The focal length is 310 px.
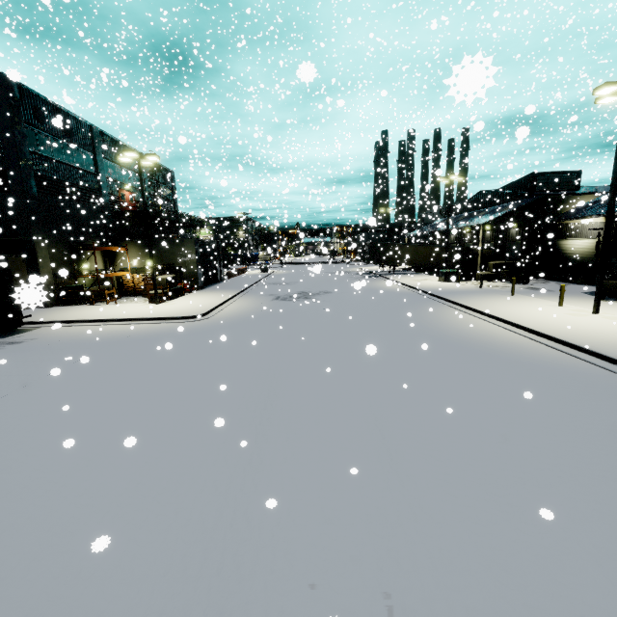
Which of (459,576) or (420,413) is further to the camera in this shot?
(420,413)

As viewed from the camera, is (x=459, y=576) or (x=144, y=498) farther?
(x=144, y=498)

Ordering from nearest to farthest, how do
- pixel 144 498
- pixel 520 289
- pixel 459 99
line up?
pixel 459 99, pixel 144 498, pixel 520 289

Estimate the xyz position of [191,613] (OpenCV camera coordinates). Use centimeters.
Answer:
(-124, 322, 326)

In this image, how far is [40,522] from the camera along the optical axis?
4.46 m

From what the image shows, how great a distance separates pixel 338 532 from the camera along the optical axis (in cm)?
412

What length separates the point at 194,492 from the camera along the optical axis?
4.92m

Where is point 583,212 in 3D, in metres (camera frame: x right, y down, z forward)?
(23.80, -8.29, 26.67)

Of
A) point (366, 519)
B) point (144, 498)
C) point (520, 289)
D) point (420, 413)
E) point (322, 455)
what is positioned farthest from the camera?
point (520, 289)

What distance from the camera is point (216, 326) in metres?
16.0

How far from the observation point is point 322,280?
38.3 meters

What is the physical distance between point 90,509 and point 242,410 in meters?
3.31

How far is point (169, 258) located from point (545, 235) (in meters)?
36.4

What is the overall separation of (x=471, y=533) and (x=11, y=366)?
47.7 ft

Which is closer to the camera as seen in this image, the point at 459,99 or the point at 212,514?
the point at 459,99

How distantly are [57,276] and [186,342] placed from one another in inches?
686

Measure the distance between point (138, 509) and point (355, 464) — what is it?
3.48 meters

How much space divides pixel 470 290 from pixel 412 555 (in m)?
23.2

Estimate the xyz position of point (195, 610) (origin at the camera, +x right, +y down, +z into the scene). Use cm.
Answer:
(-121, 322, 329)

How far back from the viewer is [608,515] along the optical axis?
4273mm

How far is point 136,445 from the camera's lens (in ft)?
20.3

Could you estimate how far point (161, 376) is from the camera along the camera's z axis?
31.7 feet

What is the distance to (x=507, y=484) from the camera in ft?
16.0
